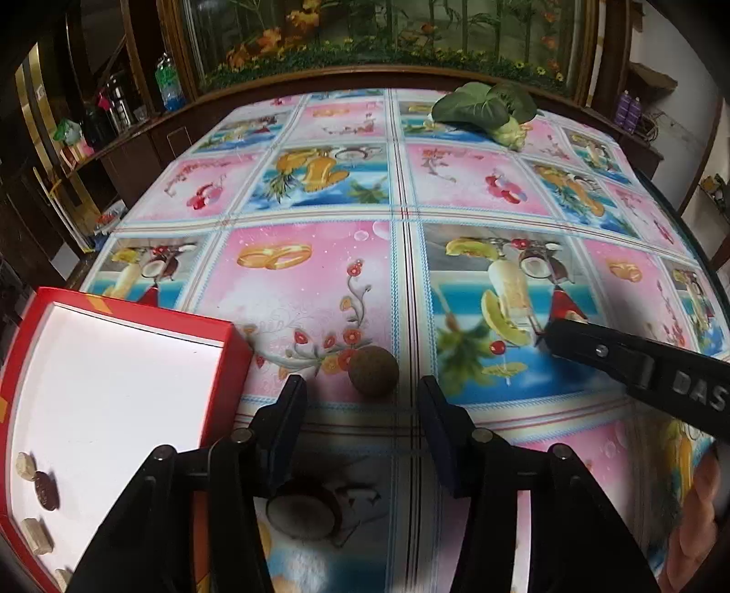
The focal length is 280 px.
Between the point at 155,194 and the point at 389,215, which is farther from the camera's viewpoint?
the point at 155,194

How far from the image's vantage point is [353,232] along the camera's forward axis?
0.612ft

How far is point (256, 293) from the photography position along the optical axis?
0.532 feet

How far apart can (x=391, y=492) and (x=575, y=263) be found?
0.196 meters

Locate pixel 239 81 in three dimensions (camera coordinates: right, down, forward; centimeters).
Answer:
(-51.9, -96.2, 81.7)

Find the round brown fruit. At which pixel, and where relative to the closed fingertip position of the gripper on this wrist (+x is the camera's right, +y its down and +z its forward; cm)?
[373,370], offset (0.5, -0.9, -1.6)

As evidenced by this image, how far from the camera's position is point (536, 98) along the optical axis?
0.753 metres

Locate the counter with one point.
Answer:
[479, 192]

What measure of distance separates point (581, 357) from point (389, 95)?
44.3 cm

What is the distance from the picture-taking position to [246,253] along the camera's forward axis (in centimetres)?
18.3

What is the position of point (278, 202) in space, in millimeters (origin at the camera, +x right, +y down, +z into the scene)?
(-69, -88, 214)

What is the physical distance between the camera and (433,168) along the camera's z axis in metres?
0.237

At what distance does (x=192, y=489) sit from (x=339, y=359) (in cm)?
9.1

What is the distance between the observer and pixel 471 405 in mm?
120

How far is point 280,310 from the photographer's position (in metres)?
0.155

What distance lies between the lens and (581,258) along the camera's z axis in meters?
0.168

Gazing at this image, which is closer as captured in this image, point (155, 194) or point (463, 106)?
point (155, 194)

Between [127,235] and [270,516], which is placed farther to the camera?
[127,235]

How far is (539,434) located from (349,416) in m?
0.093
